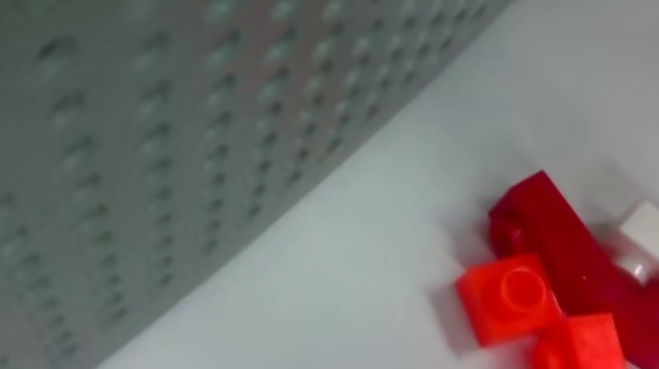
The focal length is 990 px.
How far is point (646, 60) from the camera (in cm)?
23.4
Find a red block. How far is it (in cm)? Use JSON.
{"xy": [510, 301], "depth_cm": 20.2}
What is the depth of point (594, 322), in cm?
19.6
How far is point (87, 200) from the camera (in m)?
0.12
